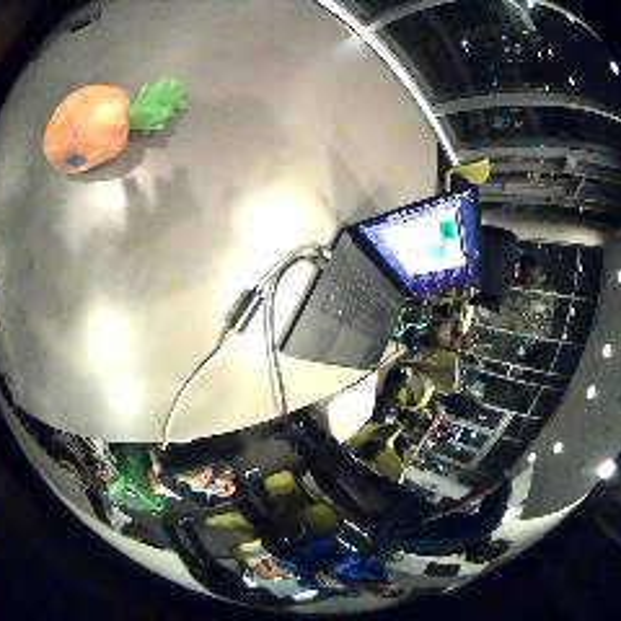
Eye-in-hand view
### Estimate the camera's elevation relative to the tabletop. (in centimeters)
25.9

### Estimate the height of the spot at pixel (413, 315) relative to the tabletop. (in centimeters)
3.2

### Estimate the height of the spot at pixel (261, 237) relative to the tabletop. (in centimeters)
0.0

